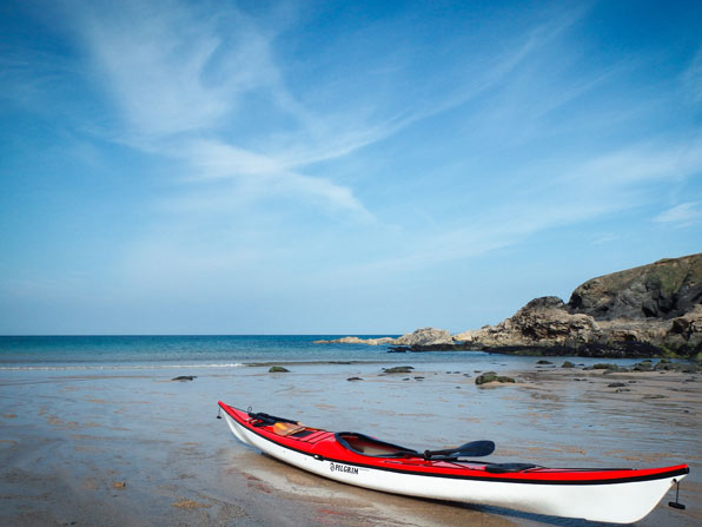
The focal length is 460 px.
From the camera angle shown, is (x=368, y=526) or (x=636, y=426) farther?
(x=636, y=426)

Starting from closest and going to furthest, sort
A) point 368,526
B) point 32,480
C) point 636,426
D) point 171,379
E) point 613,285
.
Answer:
point 368,526 → point 32,480 → point 636,426 → point 171,379 → point 613,285

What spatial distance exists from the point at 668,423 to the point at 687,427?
51 centimetres

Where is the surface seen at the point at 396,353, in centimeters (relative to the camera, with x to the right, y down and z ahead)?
(691, 1357, 6807)

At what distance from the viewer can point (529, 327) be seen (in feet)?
211

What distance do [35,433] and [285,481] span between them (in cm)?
690

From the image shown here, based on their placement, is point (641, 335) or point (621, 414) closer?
point (621, 414)

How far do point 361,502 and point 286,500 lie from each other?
3.47 feet

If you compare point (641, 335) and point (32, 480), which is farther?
point (641, 335)

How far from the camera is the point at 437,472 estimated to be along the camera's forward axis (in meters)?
5.69

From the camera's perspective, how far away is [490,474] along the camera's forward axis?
5.22 meters

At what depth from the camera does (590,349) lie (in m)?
48.9

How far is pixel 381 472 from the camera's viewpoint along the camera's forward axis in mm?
6265

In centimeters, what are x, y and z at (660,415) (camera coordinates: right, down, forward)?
(874, 430, 1233)

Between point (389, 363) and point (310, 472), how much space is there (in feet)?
124

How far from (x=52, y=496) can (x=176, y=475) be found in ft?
5.49

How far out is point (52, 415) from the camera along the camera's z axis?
1298 cm

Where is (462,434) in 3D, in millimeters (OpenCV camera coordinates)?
(2628, 4033, 10507)

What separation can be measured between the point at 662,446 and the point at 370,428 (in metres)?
6.39

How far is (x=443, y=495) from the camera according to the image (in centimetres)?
569

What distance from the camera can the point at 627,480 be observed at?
434cm

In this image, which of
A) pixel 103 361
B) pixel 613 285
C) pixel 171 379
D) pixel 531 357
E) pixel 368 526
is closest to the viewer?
pixel 368 526

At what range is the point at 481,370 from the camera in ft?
105
